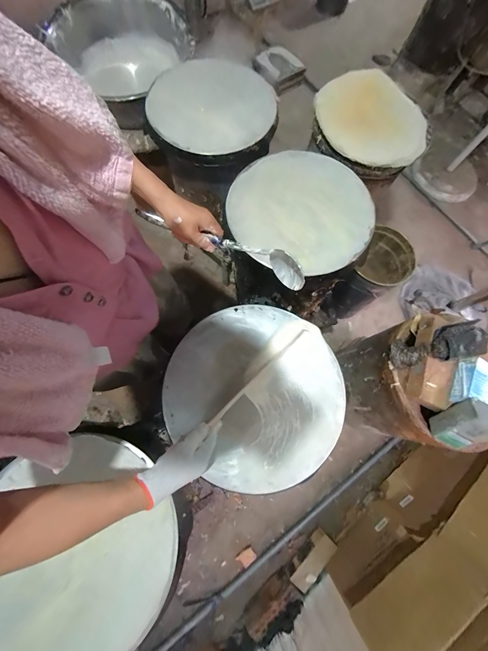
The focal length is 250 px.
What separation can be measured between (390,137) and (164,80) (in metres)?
0.727

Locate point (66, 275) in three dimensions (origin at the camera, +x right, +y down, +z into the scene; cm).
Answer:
(-17.6, -5.0, 25.2)

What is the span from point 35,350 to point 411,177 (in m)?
2.274

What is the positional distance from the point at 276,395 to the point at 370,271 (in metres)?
1.004

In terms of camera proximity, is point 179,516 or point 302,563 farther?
point 302,563

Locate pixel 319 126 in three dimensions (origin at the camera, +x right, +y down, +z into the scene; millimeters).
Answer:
(246, -646, 822)

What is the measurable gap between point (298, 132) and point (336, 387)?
2.049 metres

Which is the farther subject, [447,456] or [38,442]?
[447,456]

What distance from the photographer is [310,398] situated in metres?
0.545

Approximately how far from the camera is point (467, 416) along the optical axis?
557 mm

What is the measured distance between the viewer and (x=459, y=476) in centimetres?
92.7

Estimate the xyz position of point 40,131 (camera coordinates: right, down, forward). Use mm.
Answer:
(-150, -144, 188)

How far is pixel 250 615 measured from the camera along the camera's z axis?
1.002 metres

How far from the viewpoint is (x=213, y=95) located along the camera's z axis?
781mm

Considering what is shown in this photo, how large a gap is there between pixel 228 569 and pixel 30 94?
1.509 m

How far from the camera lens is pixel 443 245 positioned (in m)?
1.678

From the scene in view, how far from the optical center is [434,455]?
100.5 cm

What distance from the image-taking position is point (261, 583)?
105.3 cm

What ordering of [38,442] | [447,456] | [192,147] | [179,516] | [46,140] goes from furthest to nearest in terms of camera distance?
1. [447,456]
2. [192,147]
3. [179,516]
4. [38,442]
5. [46,140]

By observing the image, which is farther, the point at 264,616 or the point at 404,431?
the point at 264,616

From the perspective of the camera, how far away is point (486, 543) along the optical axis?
0.783m

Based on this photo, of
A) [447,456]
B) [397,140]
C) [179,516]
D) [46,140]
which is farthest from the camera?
[447,456]

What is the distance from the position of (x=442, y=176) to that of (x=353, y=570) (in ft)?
7.573
